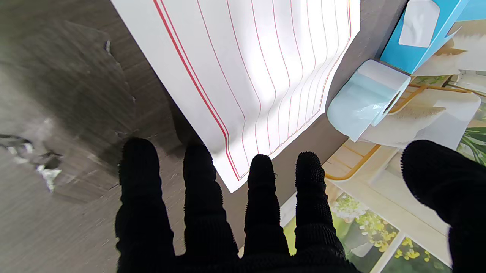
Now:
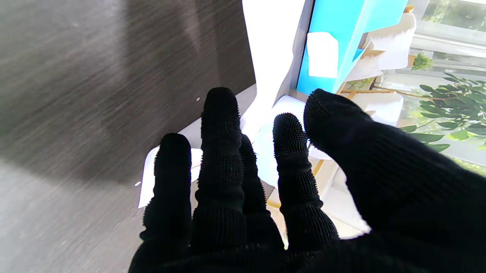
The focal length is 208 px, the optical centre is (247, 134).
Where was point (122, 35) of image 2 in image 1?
out of view
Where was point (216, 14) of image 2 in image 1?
out of view
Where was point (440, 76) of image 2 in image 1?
out of view
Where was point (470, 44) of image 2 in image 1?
out of view
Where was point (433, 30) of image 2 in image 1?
out of view
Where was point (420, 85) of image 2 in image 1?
out of view
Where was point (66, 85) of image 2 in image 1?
out of view
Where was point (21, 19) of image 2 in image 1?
out of view
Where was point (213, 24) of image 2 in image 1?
out of view
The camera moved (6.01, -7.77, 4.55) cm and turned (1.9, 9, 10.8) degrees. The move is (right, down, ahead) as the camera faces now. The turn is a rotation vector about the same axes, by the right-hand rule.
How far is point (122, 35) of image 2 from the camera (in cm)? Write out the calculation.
Same point in image 1: out of view, so can't triangulate
Estimated depth: about 9.0 cm
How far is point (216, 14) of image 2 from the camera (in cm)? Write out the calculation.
Same point in image 1: out of view, so can't triangulate
Estimated depth: about 13.2 cm
